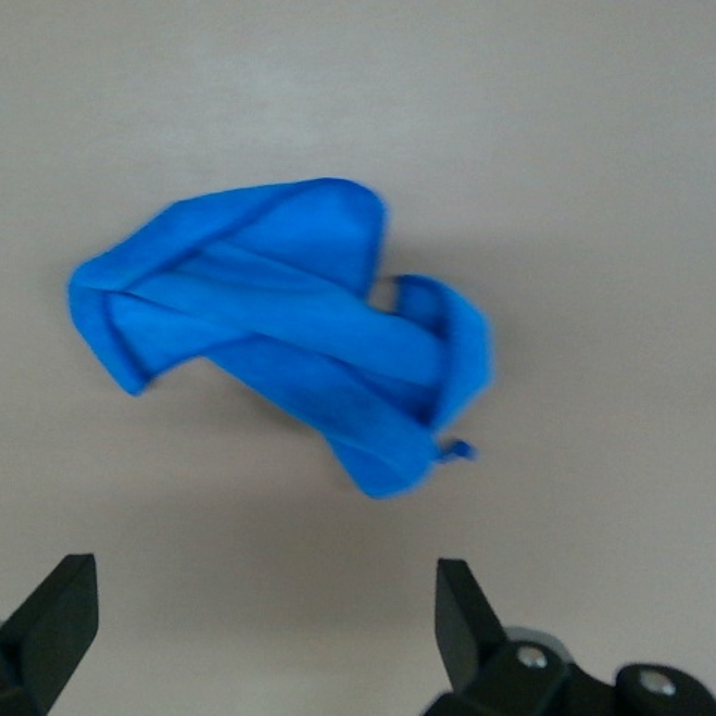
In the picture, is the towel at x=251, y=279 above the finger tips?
yep

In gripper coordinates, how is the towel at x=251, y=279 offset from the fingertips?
0.023 m left, 0.087 m up and 0.207 m forward

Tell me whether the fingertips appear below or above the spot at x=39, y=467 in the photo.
below

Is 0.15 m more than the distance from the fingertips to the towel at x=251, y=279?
nope

